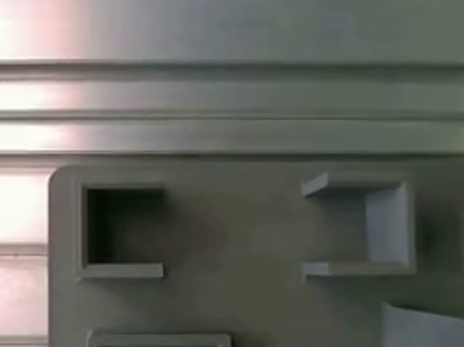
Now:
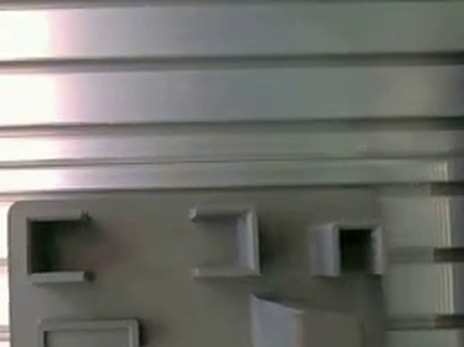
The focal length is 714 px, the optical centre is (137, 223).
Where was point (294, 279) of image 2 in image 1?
[441, 282]
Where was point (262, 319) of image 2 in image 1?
[399, 335]
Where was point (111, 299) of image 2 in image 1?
[190, 304]
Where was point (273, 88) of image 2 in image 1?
[414, 22]
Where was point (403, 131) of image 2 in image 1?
out of view
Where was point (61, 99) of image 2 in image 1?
[126, 29]
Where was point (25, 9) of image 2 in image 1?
out of view
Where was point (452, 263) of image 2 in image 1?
out of view
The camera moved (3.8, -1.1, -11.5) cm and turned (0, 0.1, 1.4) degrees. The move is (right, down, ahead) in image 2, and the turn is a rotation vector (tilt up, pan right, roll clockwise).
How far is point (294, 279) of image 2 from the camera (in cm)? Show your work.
Same point in image 1: (441, 282)
Lens distortion: small
Corrected for the turn = (441, 282) rotated by (0, -0.1, -1.4) degrees = (441, 275)
Parallax in x = 441 − 294 = 147 px
Pixels from centre = 441 − 137 = 304 px
Depth = (focal length × move right − pixels from centre × move ahead) / parallax = (714 × 3.8 − 304 × (-11.5)) / 147 = (2713.2 − (-3496)) / 147 = 6209.2 / 147 = 42.2 cm
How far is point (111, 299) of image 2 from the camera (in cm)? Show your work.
Same point in image 1: (190, 304)
Lens distortion: small
Corrected for the turn = (190, 304) rotated by (0, -0.1, -1.4) degrees = (191, 303)
Parallax in x = 191 − 111 = 80 px
Pixels from centre = 191 − 137 = 54 px
Depth = (focal length × move right − pixels from centre × move ahead) / parallax = (714 × 3.8 − 54 × (-11.5)) / 80 = (2713.2 − (-621)) / 80 = 3334.2 / 80 = 41.7 cm
